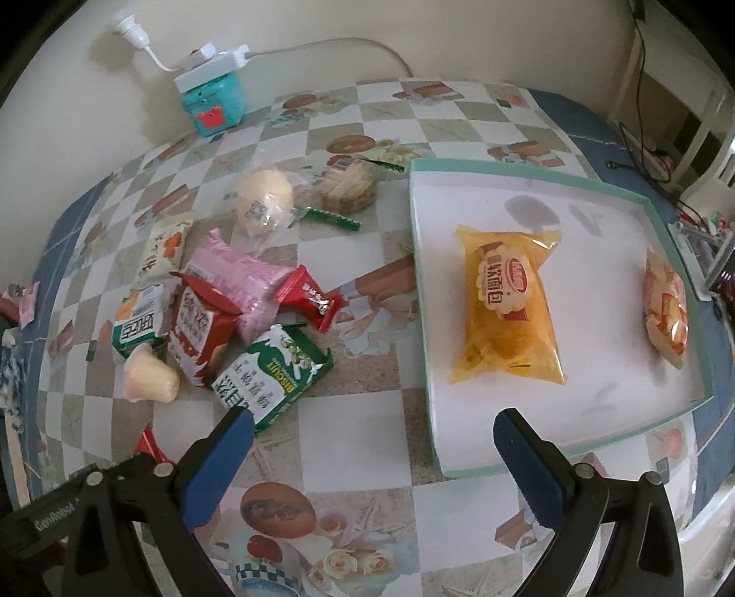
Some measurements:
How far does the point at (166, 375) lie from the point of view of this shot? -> Close to 164 millimetres.
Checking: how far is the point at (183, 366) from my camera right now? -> About 162 millimetres.
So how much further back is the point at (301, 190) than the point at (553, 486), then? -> Just about 189 millimetres.
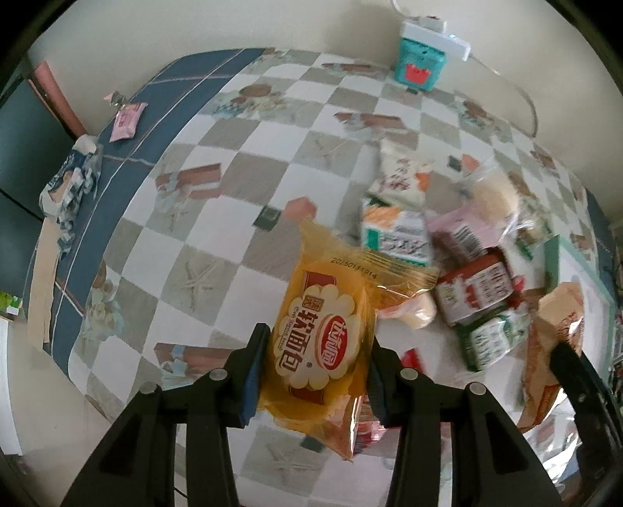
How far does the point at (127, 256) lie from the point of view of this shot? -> Close to 209 millimetres.
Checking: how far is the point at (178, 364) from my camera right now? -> About 180 millimetres.
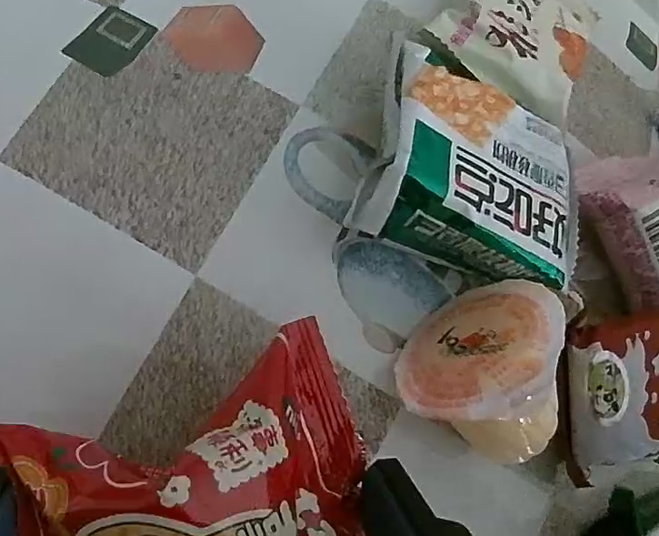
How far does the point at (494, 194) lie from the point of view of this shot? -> Close to 144 millimetres.
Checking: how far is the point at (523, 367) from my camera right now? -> About 120 millimetres.
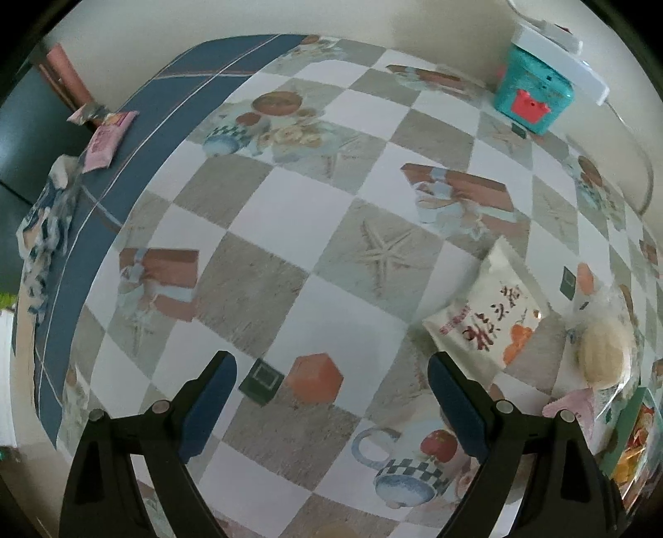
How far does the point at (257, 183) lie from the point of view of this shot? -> Close to 169 millimetres.
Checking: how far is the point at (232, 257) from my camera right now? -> About 156 millimetres.
